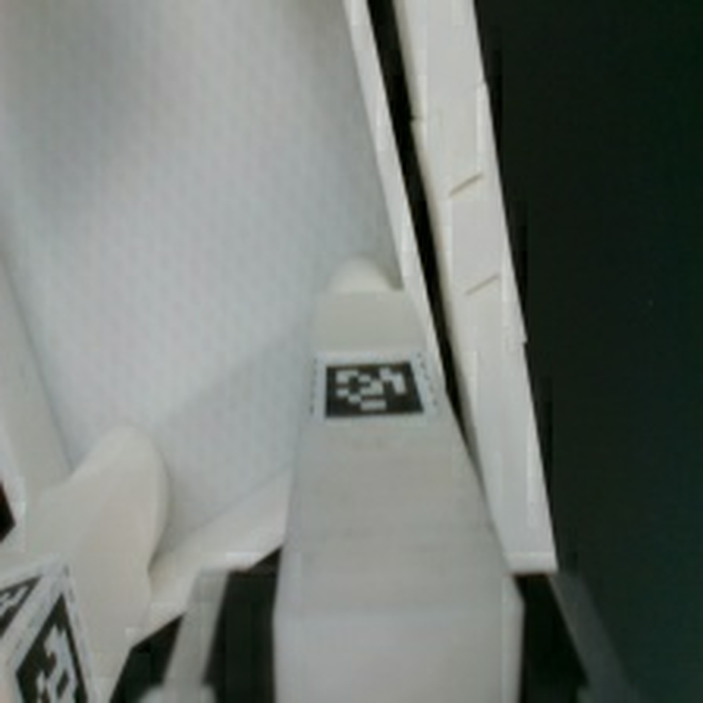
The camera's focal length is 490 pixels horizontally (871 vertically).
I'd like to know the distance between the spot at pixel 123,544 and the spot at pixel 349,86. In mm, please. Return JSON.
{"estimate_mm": 120}
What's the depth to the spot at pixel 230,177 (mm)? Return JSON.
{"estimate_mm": 188}
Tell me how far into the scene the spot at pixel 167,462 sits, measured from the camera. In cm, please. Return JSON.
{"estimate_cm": 20.3}
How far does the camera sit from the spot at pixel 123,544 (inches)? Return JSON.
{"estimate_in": 6.6}
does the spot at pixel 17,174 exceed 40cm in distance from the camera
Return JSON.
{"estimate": false}
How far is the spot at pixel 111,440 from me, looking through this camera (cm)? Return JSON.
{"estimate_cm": 19.3}
